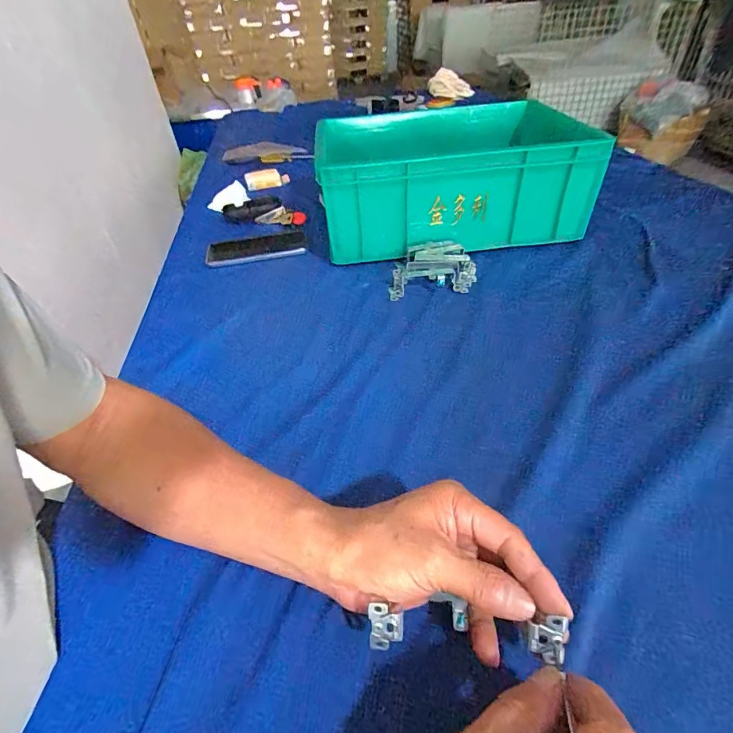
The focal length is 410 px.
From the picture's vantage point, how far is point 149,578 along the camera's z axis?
32.3cm

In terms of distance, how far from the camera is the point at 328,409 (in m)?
0.648

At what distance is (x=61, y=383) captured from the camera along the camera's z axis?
0.286 m

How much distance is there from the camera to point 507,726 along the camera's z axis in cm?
18.2

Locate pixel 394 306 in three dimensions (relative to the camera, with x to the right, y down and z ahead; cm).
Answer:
(4.1, -8.8, 59.8)

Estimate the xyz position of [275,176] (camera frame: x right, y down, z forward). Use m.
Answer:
(-0.207, -0.431, 0.933)

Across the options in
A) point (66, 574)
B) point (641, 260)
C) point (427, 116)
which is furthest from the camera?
point (427, 116)

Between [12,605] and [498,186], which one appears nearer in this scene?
[12,605]

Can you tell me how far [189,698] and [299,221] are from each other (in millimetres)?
706

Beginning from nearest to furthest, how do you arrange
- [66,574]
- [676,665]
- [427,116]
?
[66,574] → [676,665] → [427,116]

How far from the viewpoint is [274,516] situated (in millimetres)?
274

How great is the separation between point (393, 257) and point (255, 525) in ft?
1.530

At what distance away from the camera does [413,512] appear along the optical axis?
0.806ft

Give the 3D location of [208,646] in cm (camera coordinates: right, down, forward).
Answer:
(-11.6, 20.5, 30.2)

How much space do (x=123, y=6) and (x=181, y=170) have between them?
492 millimetres

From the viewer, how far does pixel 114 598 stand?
31.4 centimetres

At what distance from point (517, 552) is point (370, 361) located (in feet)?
1.408

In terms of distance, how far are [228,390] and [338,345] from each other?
19.6 centimetres

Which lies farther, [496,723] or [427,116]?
[427,116]

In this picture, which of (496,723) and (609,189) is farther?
(609,189)

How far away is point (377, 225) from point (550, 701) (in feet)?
1.827

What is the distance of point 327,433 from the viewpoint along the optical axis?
0.639m

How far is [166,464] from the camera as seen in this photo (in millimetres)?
309
